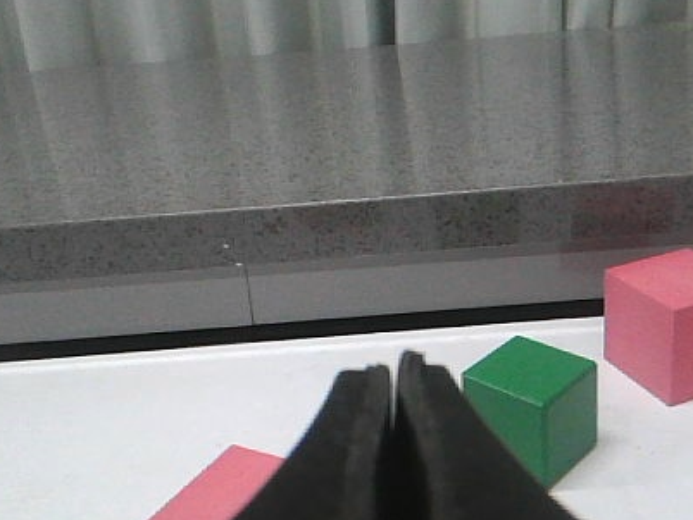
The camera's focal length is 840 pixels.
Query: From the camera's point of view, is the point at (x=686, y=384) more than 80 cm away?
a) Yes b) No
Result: b
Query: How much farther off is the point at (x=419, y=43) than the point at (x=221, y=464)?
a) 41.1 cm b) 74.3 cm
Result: b
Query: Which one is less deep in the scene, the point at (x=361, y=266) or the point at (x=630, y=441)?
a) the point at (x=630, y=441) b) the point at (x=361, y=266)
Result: a
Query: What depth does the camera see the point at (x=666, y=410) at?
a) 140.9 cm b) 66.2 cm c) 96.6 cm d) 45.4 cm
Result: d
